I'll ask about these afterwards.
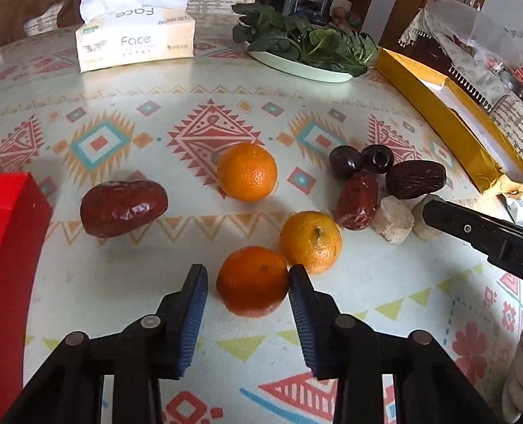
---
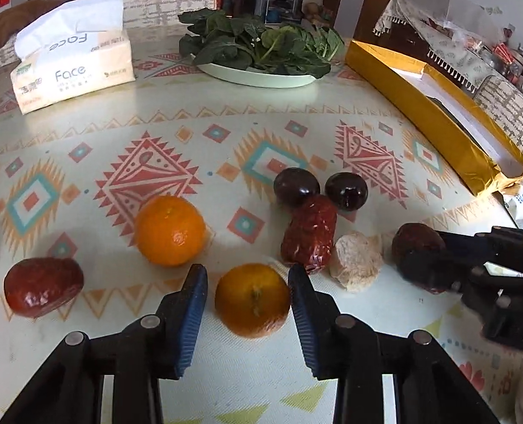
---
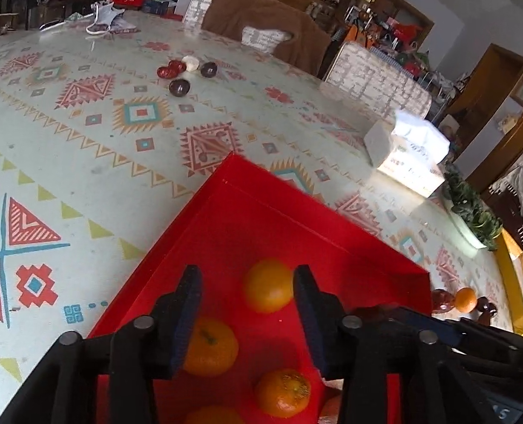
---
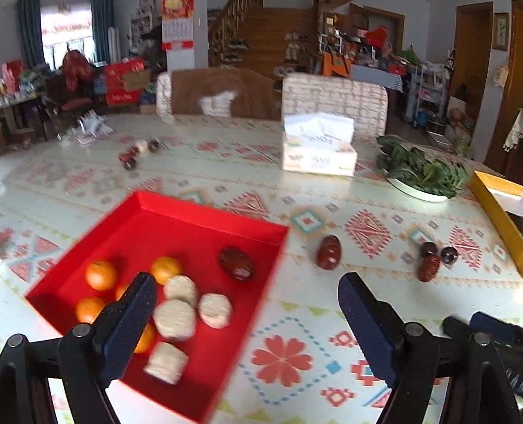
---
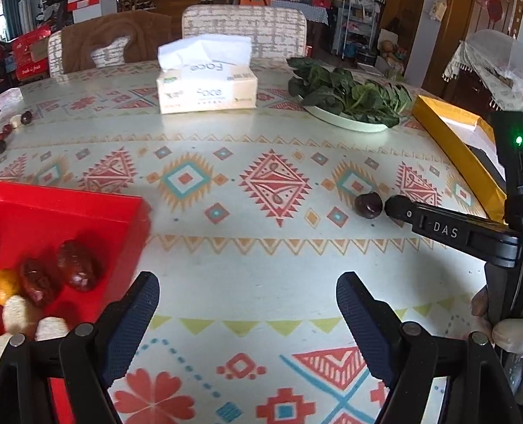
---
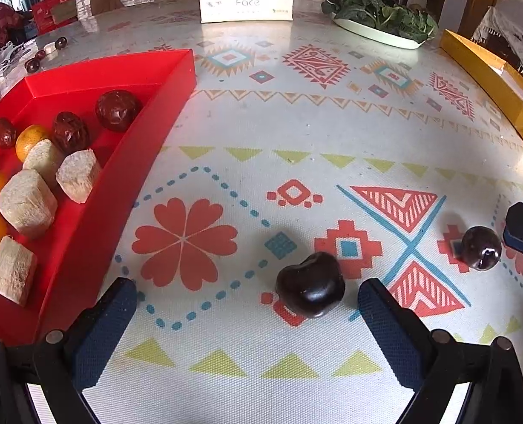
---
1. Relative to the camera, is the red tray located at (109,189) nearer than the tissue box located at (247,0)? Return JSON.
{"answer": true}
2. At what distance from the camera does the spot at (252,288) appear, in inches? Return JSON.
{"answer_in": 4.6}
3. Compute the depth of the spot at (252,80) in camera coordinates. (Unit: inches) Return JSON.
{"answer_in": 8.4}
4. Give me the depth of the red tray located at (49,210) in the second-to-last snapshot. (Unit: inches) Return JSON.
{"answer_in": 8.1}
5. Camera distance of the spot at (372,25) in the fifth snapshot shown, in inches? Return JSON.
{"answer_in": 111.0}
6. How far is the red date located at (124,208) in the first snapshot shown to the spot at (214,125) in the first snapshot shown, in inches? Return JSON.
{"answer_in": 4.4}
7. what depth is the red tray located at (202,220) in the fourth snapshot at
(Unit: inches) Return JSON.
{"answer_in": 13.7}
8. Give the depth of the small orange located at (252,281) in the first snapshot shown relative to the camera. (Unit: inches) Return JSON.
{"answer_in": 4.1}
